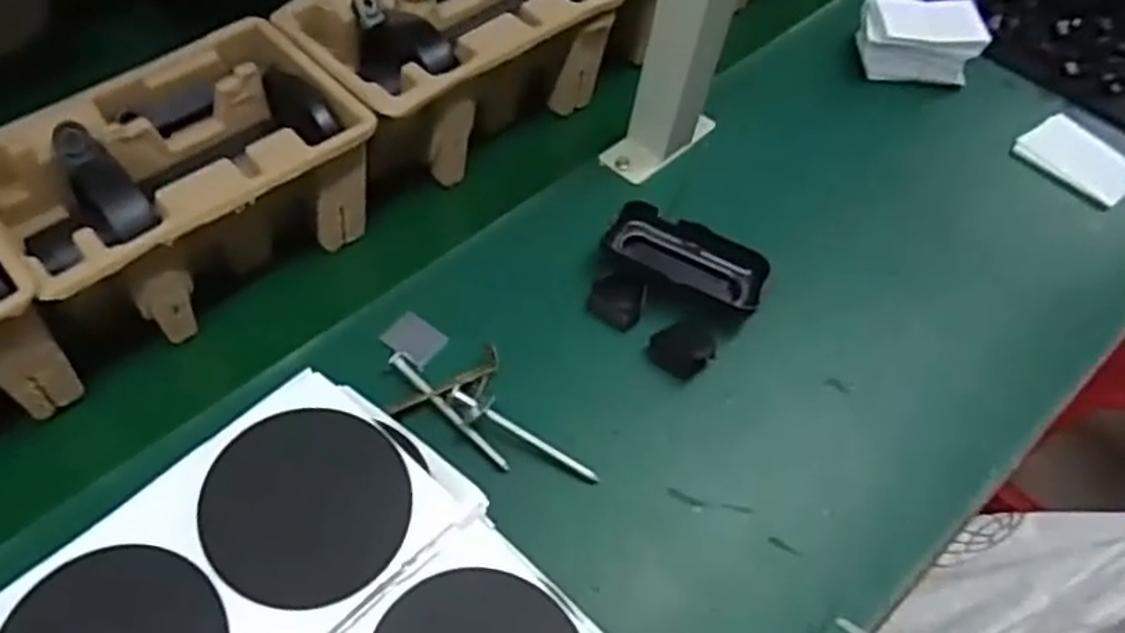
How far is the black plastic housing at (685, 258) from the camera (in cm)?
57.6
